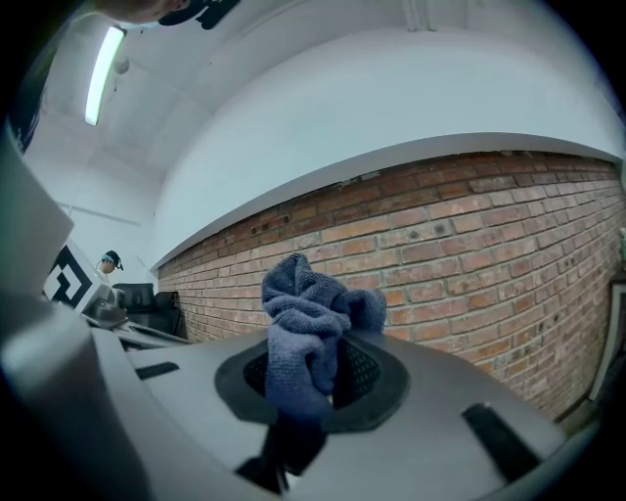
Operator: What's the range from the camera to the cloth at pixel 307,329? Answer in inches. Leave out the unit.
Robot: 2.9
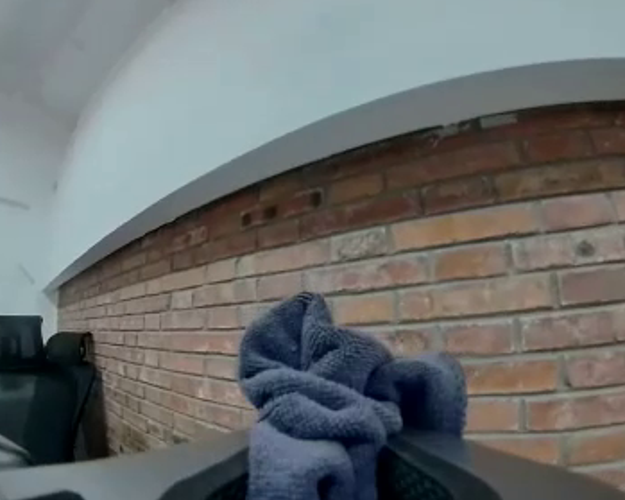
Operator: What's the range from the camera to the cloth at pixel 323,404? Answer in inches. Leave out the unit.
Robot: 2.9
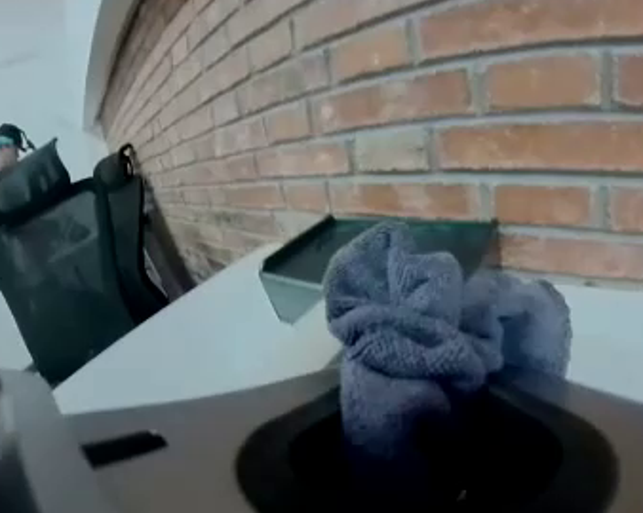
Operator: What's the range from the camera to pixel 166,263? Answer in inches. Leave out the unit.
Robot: 73.3
